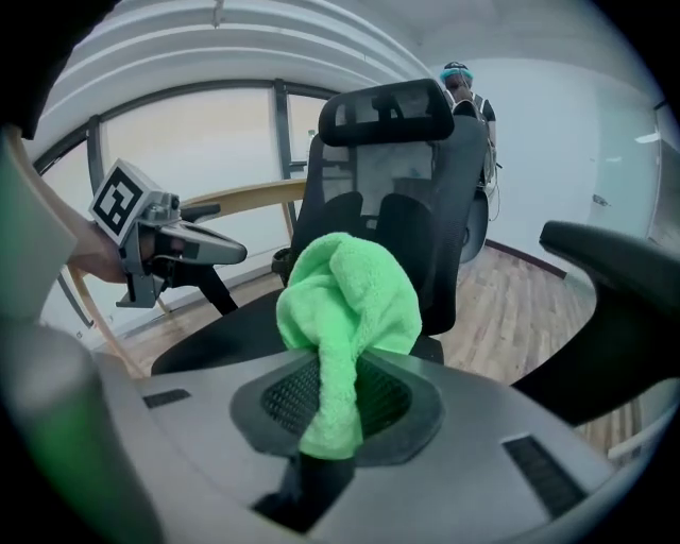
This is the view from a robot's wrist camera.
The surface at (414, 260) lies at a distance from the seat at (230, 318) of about 44.6 cm.
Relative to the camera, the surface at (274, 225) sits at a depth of 143.5 cm.
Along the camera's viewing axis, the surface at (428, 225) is 30.3 cm out.
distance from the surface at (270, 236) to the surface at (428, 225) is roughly 146.8 cm
